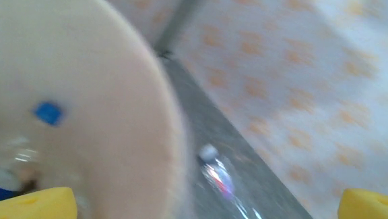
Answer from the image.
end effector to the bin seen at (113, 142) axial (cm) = 15
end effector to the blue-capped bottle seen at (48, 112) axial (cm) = 20
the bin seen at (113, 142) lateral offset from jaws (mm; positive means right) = -92
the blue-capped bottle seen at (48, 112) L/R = left
